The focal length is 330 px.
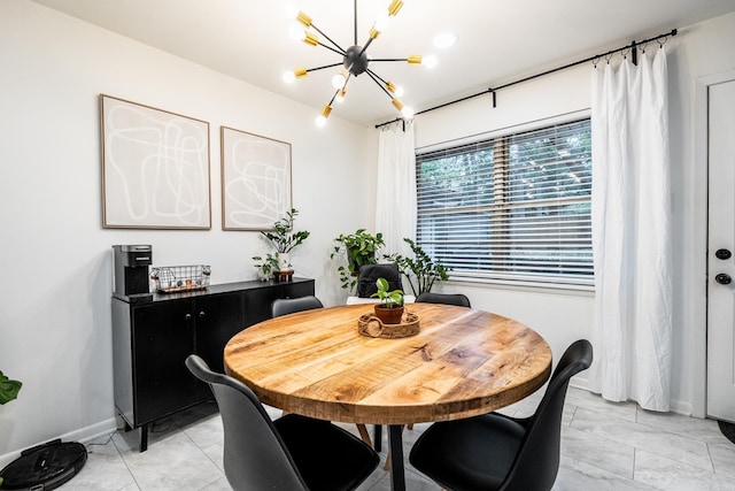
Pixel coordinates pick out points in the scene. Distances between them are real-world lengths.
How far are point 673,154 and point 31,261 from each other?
4.22m

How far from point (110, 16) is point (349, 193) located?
2.48 m

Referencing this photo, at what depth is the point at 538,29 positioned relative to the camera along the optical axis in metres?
2.29

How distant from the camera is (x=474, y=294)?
3.29m

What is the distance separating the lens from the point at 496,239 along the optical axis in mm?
3225

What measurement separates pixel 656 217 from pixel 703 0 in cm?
134

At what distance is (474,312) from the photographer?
1949 millimetres

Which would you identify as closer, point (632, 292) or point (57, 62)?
point (57, 62)

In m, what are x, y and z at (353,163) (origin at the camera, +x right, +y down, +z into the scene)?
(-0.17, -0.99, 4.00)

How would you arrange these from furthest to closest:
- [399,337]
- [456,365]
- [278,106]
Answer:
[278,106] → [399,337] → [456,365]

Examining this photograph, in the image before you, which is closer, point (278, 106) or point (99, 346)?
point (99, 346)

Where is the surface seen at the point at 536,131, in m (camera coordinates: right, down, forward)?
(1.53, -1.03, 2.97)

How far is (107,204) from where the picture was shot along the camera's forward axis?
85.8 inches

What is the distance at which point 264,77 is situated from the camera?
2.89m

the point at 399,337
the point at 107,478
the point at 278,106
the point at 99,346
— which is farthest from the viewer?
the point at 278,106

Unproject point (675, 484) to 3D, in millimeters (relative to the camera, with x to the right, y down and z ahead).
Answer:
(1529, 1184, 1630)

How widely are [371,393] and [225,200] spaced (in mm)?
2370

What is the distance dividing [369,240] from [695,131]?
2.73 m

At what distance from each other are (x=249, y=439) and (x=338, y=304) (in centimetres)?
291

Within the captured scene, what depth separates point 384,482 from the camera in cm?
170

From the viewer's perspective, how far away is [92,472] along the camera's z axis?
1789 mm

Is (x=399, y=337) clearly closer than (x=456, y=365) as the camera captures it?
No

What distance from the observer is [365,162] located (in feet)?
13.7
